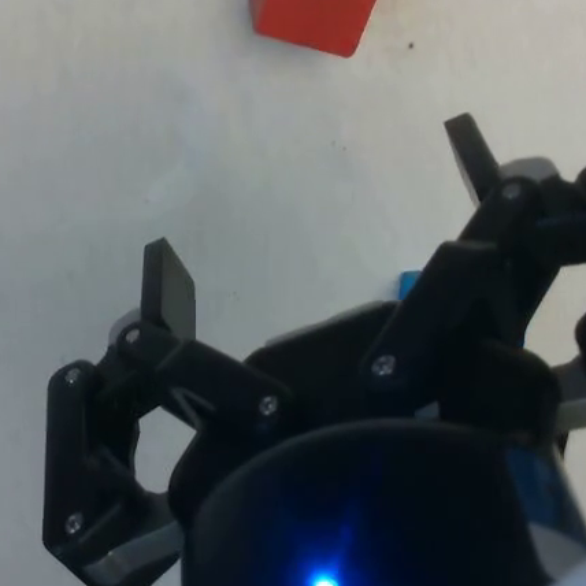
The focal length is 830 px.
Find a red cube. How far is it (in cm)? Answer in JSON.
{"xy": [311, 8], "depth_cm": 36.8}
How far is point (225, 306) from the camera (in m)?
0.54
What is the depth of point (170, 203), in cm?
48.7
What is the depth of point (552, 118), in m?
0.46
